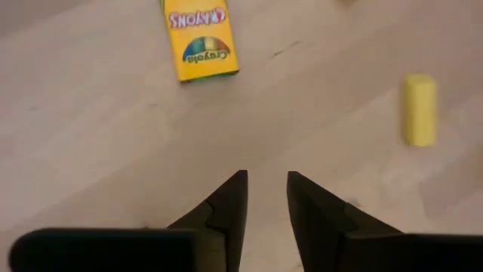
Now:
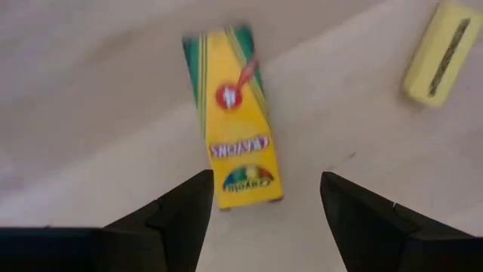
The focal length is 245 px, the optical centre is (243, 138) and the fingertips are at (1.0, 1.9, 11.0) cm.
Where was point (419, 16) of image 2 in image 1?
out of view
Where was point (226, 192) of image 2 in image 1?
[186, 62]
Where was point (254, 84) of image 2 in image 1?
out of view
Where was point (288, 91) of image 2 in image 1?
out of view
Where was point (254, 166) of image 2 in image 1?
[212, 38]
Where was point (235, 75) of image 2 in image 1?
out of view
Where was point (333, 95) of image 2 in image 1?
out of view
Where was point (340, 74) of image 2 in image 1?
out of view
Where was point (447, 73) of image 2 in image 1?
out of view
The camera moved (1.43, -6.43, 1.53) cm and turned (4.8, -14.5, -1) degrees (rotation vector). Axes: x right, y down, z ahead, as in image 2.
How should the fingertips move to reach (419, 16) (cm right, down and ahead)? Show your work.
Same point in image 1: out of view, so can't triangulate
Depth ≈ 14.1 cm
Right of the camera ≈ 10.3 cm
Down from the camera ≈ -7.1 cm
Offset = (right, down, depth) - fingertips = (10.3, -7.1, 14.1) - (1.0, 1.9, 11.0) = (9.3, -9.0, 3.1) cm
Between the fingers? no
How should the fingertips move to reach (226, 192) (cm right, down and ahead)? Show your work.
Same point in image 1: (186, 62)
Lens distortion: small
With the camera's turn undone = (186, 62) rotated by (-4.8, 14.5, 1) degrees = (251, 85)
Disparity in y = 85 - 192 = -107 px
Pixels from centre = 85 - 138 = -53 px
Depth = (focal length * move down - pixels from centre * move ahead) / disparity = (245 * (-6.43) - (-53) * 1.53) / (-107) = (-1575.35 - (-81.09)) / (-107) = -1494.26 / (-107) = 14.0 cm
Right of the camera = (x - centre x) * depth / focal length = (226 - 243) * 14.0 / 245 = -1.0 cm
Down from the camera = (y - centre y) * depth / focal length = (192 - 138) * 14.0 / 245 = 3.1 cm
Offset = (right, down, depth) - fingertips = (-1.0, 3.1, 14.0) - (1.0, 1.9, 11.0) = (-2.0, 1.2, 3.0) cm
Between the fingers? no
